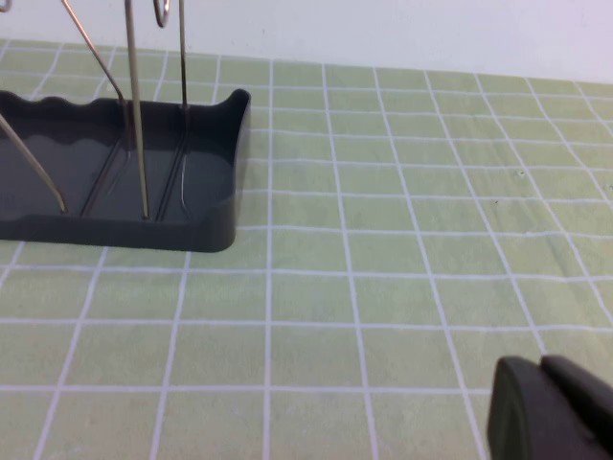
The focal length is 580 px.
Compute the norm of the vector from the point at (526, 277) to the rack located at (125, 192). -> About 0.27 m apart.
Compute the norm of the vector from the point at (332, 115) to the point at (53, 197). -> About 0.24 m apart.
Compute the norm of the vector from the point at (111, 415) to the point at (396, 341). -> About 0.15 m apart.
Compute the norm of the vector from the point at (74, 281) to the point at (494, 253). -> About 0.26 m apart.
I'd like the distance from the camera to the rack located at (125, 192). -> 0.40 m.
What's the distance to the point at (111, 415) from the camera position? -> 0.27 m or so.
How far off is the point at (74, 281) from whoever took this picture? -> Estimated at 0.33 m.
